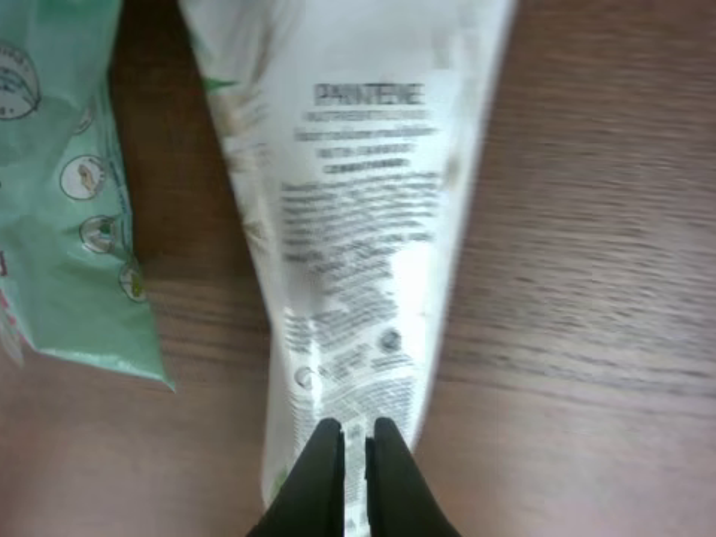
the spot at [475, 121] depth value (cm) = 12.3
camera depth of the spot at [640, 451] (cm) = 18.6
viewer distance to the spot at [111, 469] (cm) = 24.1
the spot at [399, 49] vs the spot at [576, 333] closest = spot at [399, 49]
